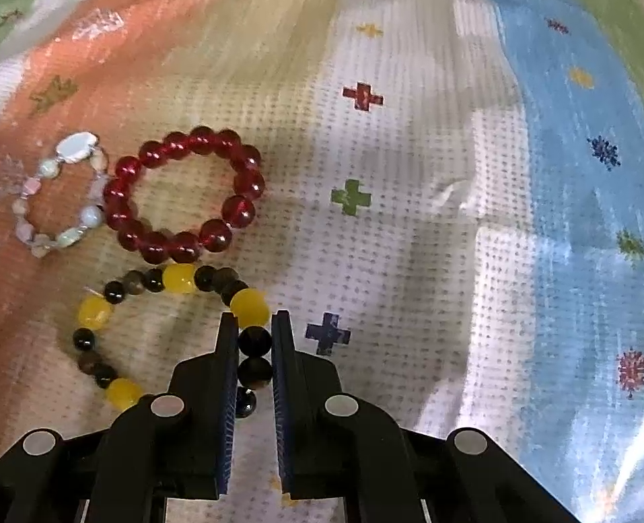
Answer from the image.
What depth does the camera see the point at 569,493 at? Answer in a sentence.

The point at 569,493 sits about 12.6 centimeters away.

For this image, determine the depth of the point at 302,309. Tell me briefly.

Estimated at 15.3 centimeters.

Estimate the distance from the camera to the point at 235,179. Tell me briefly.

Roughly 17.0 centimeters.

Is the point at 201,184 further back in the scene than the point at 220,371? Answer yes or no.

yes

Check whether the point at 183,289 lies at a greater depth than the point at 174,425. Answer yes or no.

yes

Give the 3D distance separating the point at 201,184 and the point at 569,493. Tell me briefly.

Roughly 20.9 centimeters.

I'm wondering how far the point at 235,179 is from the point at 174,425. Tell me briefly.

~12.1 centimeters

